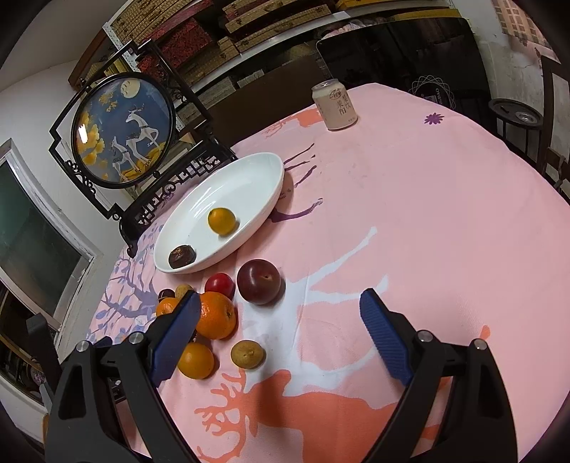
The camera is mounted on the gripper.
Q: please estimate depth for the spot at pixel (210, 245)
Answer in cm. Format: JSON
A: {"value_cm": 30.2}
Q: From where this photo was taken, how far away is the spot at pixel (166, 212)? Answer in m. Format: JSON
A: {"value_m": 0.541}
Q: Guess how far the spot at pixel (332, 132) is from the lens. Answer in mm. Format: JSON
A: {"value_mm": 378}
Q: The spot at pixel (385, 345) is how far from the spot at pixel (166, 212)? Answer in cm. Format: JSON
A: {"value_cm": 59.5}
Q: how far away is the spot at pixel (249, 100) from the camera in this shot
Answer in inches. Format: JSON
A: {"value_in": 40.0}
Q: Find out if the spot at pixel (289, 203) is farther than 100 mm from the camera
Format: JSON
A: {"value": true}
